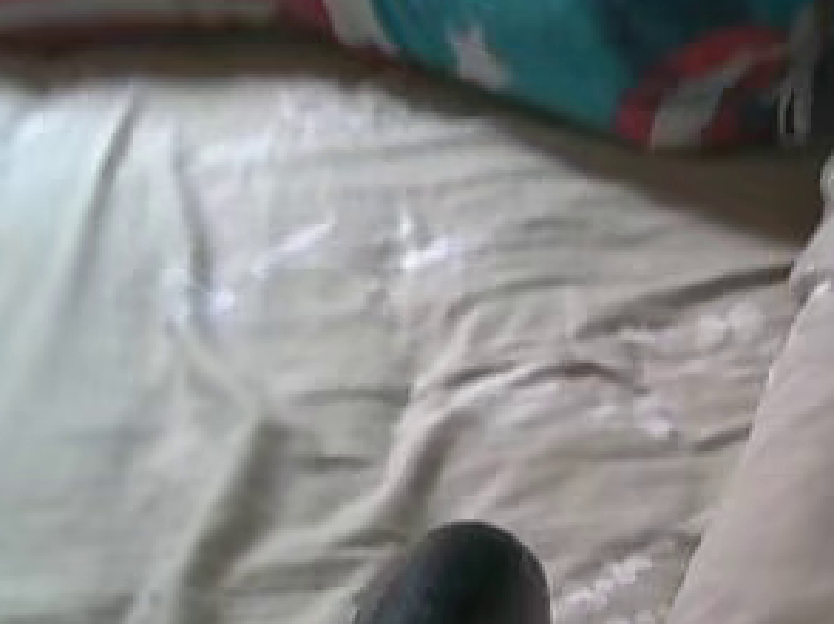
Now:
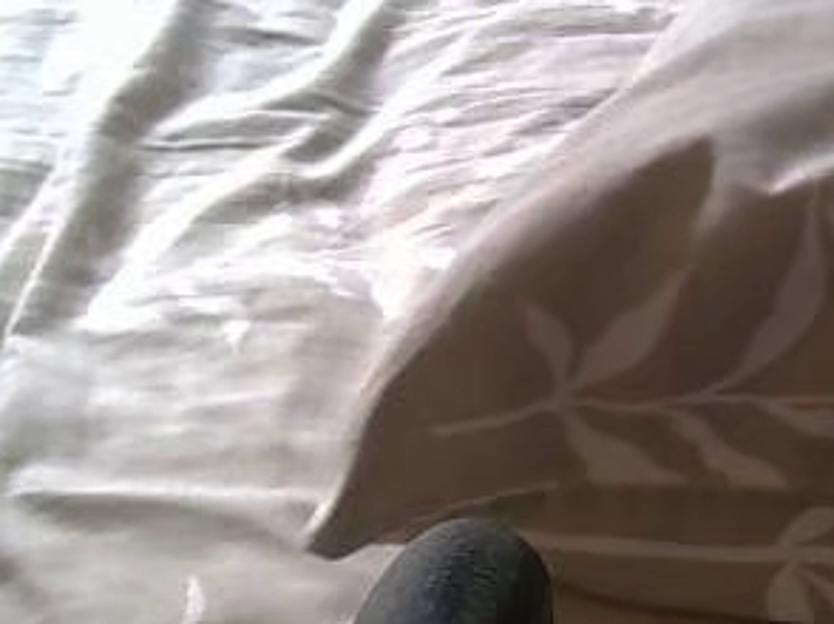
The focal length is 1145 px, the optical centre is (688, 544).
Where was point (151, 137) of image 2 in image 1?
[229, 580]
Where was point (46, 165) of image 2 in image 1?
[129, 598]
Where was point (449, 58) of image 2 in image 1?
[499, 487]
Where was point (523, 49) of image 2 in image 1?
[567, 478]
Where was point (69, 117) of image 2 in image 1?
[149, 546]
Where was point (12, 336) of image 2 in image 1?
out of view
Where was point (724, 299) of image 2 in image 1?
out of view
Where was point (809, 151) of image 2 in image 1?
out of view
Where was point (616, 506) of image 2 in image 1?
out of view
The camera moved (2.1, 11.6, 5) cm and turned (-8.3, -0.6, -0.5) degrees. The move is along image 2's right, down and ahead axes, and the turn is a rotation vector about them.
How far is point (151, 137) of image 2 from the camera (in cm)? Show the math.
In image 1: (229, 580)
Lens distortion: small
Without the rotation = (229, 580) rotated by (8.3, 0.6, 0.5) degrees = (241, 410)
Parallax in y = 410 - 137 = 273 px
Pixels from centre = 410 - 544 = -134 px
Depth = (focal length * move down - pixels from centre * move ahead) / parallax = (1145 * 11.6 - (-134) * 5) / 273 = (13282 - (-670)) / 273 = 13952 / 273 = 51.1 cm
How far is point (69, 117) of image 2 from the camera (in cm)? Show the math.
In image 1: (149, 546)
Lens distortion: too large to triangulate
Depth by eye ~ 52.5 cm
